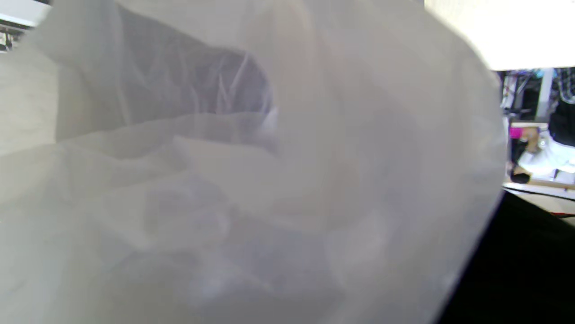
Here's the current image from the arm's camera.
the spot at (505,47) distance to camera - 51.7 cm.
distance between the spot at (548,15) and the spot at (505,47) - 15.6 cm.
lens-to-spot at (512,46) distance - 50.9 cm.
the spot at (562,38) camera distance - 45.2 cm.
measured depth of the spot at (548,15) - 37.5 cm.
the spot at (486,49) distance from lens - 53.5 cm.
